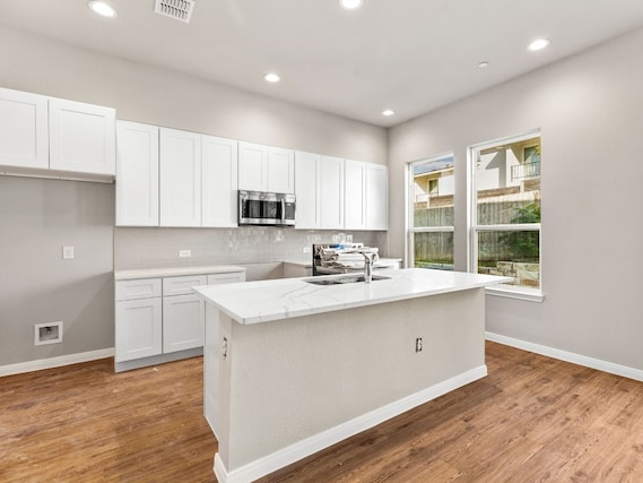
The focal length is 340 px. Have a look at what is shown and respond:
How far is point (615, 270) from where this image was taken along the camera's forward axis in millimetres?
2950

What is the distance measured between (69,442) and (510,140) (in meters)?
4.75

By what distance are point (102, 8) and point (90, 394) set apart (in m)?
3.03

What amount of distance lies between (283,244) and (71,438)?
2.95 metres

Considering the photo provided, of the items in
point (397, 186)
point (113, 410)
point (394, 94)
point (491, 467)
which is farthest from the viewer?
point (397, 186)

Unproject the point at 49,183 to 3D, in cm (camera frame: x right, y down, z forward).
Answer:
(-253, -54, 327)

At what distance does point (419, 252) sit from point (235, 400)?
3979 millimetres

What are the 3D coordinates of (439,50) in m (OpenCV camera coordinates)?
(1.13, -1.83, 3.20)

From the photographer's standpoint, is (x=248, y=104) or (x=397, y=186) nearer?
(x=248, y=104)

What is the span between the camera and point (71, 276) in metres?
3.39

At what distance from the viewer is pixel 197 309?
11.6 ft

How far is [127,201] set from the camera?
342 centimetres

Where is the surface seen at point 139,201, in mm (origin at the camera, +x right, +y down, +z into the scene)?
(-1820, -397, 3483)

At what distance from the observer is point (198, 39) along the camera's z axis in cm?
313

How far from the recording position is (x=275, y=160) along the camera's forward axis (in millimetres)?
4342

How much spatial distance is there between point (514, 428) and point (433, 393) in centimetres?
57

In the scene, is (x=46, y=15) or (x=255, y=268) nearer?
(x=46, y=15)

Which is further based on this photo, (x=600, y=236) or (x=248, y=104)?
(x=248, y=104)

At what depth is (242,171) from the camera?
13.5 feet

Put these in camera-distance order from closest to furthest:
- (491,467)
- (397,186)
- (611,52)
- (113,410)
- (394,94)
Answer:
(491,467) → (113,410) → (611,52) → (394,94) → (397,186)

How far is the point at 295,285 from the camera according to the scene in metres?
2.36

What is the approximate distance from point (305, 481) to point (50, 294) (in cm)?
302

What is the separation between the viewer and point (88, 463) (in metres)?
1.90
